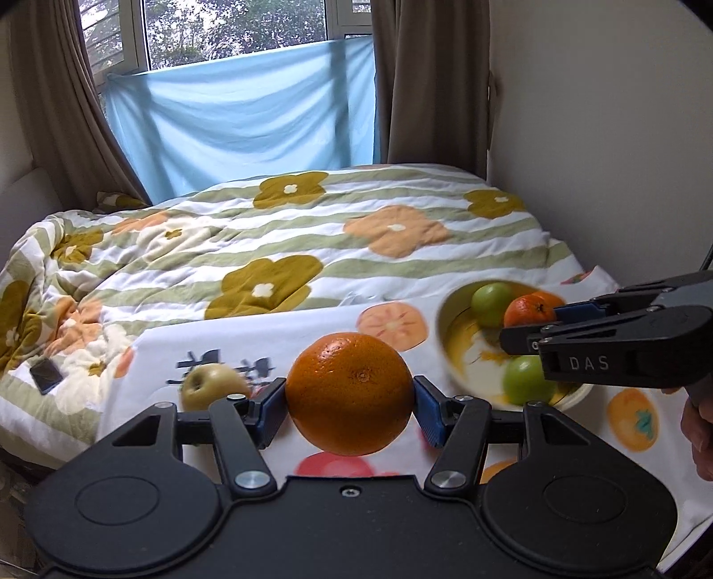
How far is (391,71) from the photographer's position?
3.889 feet

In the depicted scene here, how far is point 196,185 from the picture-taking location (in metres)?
1.461

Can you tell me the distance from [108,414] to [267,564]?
0.379 metres

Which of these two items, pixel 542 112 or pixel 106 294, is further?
pixel 542 112

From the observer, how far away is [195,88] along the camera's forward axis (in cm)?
115.9

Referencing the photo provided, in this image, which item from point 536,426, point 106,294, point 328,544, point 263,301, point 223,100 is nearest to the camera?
point 328,544

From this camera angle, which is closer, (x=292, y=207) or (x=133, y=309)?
(x=133, y=309)

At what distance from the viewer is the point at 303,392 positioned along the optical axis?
12.7cm

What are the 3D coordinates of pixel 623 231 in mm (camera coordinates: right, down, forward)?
(806, -229, 718)

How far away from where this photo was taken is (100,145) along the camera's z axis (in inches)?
43.25

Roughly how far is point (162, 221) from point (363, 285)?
0.798 meters

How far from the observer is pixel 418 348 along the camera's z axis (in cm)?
36.9

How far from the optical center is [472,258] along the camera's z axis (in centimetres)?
81.0

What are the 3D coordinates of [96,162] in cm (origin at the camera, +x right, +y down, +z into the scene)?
(-125.9, -72.3, 116.7)

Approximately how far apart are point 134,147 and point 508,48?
1.768 metres

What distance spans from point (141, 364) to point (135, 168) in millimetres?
1487

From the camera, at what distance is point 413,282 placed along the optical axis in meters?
0.755

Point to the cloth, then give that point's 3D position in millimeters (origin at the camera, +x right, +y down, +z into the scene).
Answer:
[285,329], at (-80, 26, 401)
